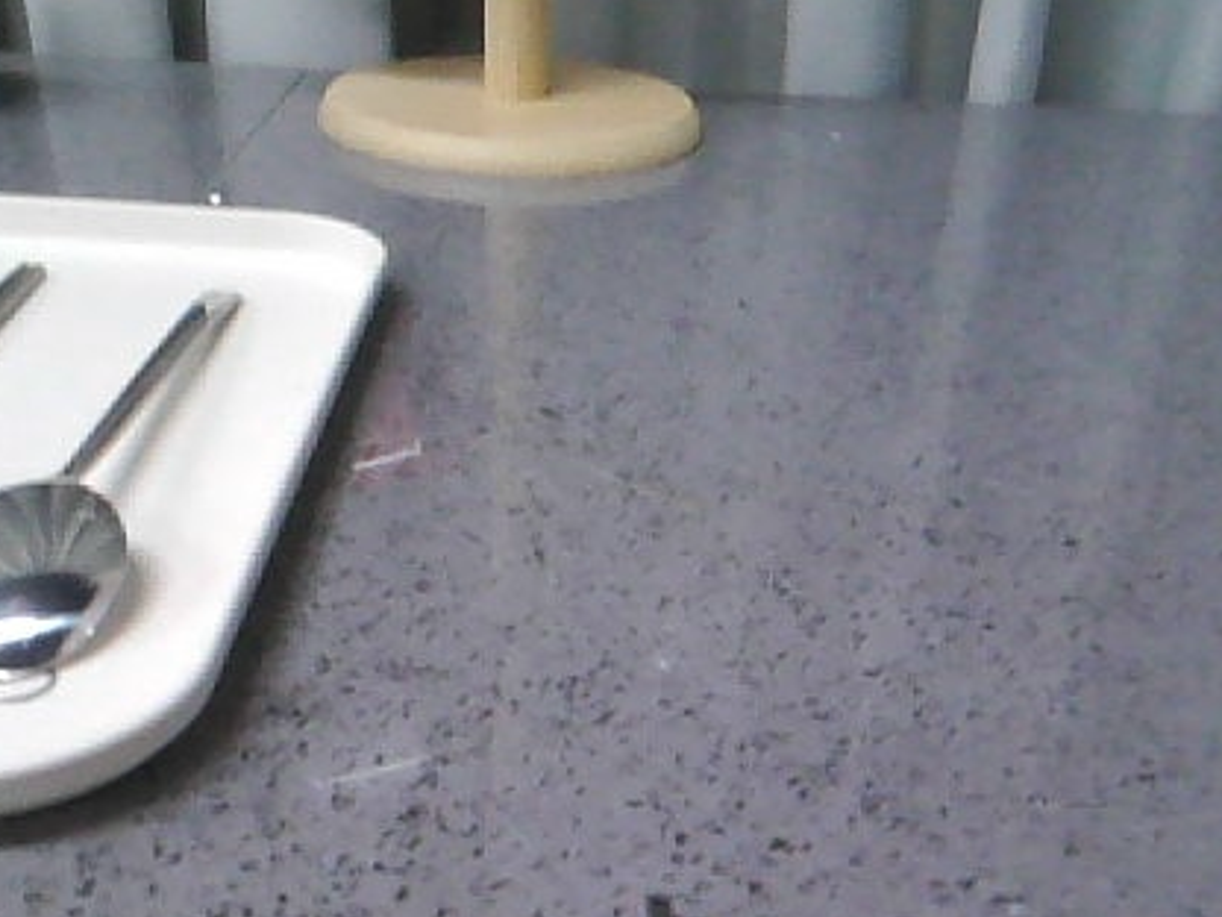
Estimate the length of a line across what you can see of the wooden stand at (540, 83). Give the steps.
Actual size ≈ 13.5 cm
Edges: (333, 83), (668, 83)
Size in the image = 668 - 333 = 335 px
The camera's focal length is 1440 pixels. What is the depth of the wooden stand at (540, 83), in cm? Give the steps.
Depth = focal length · actual size / size in the image = 1440 · 13.5 / 335 = 58.0 cm
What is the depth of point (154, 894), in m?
0.205
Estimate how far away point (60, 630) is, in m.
0.250
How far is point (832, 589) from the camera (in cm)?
28.5
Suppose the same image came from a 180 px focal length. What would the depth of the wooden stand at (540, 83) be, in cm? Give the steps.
Depth = focal length · actual size / size in the image = 180 · 13.5 / 335 = 7.3 cm
